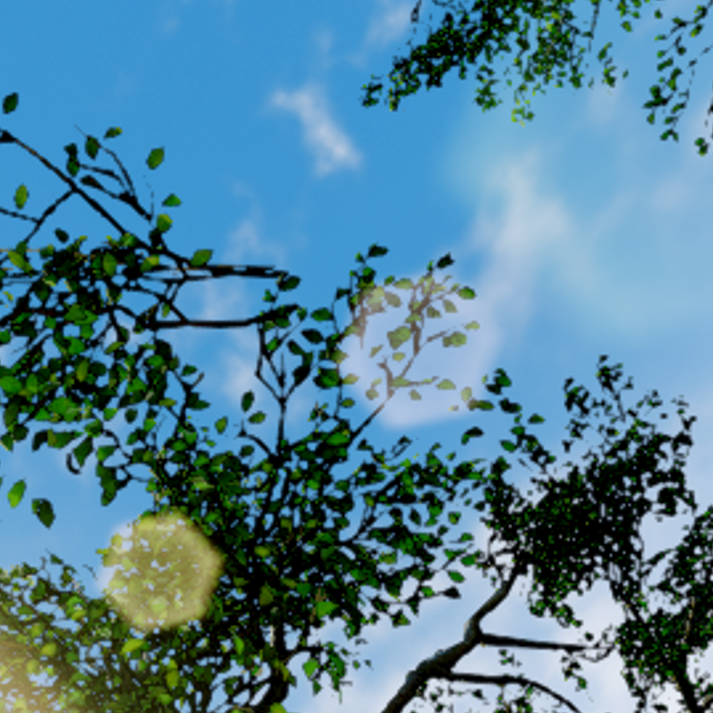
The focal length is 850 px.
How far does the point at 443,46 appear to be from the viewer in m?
27.4

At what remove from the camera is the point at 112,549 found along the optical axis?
4079 millimetres

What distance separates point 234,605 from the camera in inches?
228

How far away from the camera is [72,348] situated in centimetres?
343

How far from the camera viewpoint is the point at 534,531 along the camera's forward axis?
35.4 ft

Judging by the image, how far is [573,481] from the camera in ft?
36.7

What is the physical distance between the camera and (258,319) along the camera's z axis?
14.7 ft
